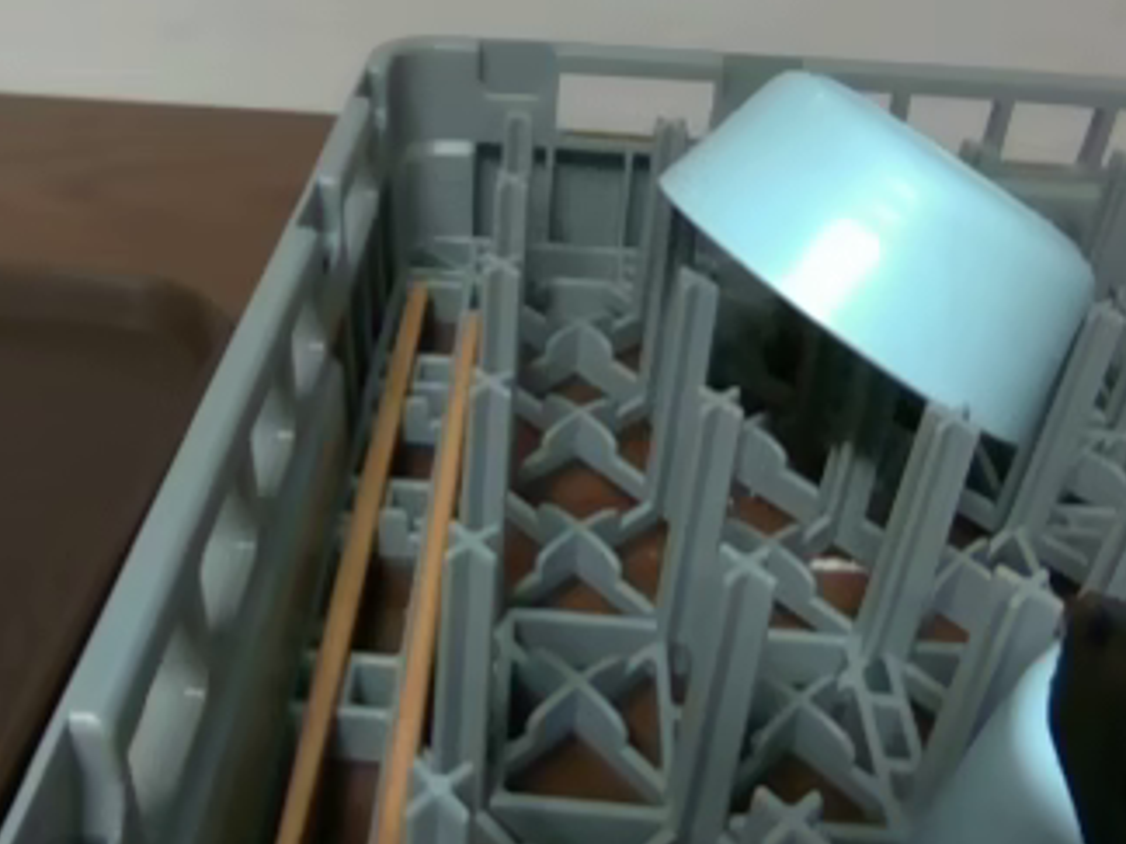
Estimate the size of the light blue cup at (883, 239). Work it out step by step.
Real size ~ 10.0 cm
Edges: (721, 126), (1057, 360)
Size in the image = sqrt((1057 - 721)**2 + (360 - 126)**2) = 409 px
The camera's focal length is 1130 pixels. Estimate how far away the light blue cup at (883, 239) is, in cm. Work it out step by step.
Depth = focal length * real size / size in the image = 1130 * 10.0 / 409 = 27.6 cm
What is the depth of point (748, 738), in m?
0.272
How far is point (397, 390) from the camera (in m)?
0.369
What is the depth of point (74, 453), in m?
0.370
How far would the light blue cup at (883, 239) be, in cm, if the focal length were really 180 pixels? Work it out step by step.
Depth = focal length * real size / size in the image = 180 * 10.0 / 409 = 4.4 cm
